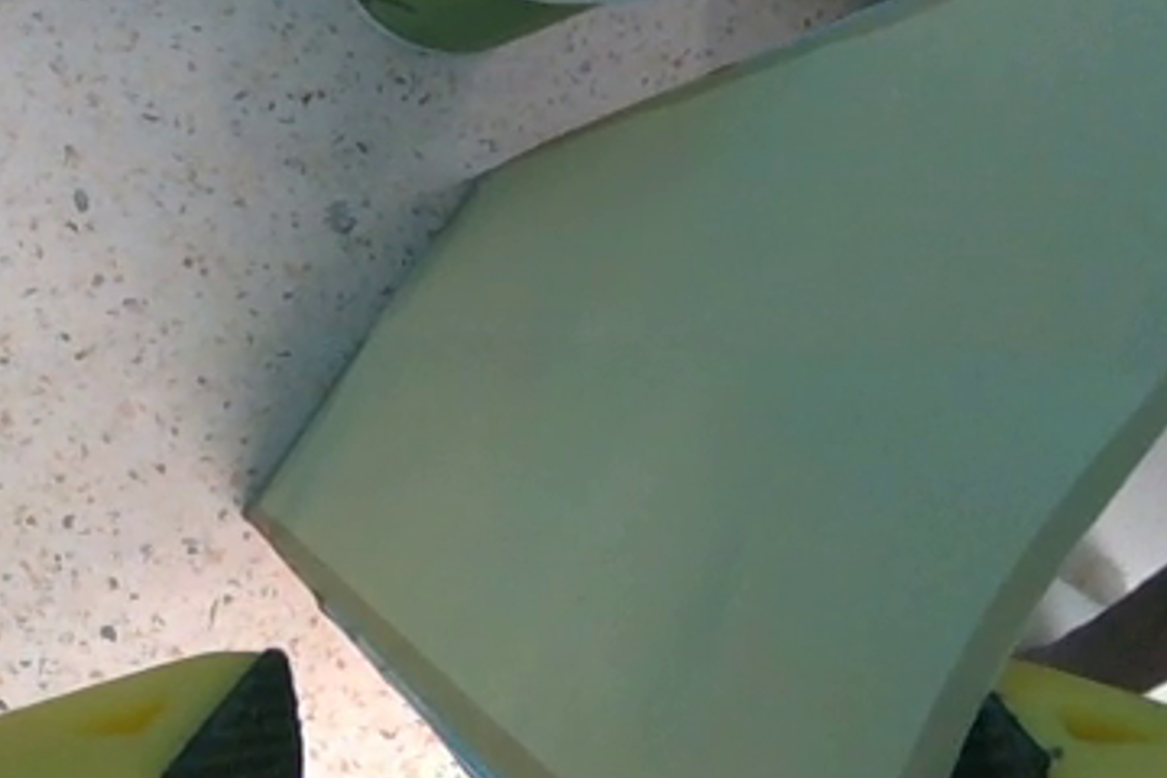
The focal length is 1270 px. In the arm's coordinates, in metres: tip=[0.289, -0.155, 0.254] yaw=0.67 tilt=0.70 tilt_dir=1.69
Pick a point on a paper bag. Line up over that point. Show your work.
Paper bag: pixel (786, 452)
Going straight down, the gripper lands at: (219, 482)
Offset right in the picture ≈ 0.023 m
Offset up in the picture ≈ 0.019 m
Picture right, in the arm's axes = (cos(yaw), sin(yaw)) = (cos(0.67), sin(0.67)) = (0.784, 0.621)
Picture up, in the arm's axes = (-sin(yaw), cos(yaw)) = (-0.621, 0.784)
Move = offset right × picture right + offset up × picture up = 0.023 × (0.784, 0.621) + 0.019 × (-0.621, 0.784) = (0.006, 0.029) m
Goal = tip + move = (0.289, -0.155) + (0.006, 0.029) = (0.295, -0.126) m
Length of the move = √(0.006² + 0.029²) = 0.030 m
Lined up to begin with (within 0.02 m)? 0.030 ≥ 0.02, so no
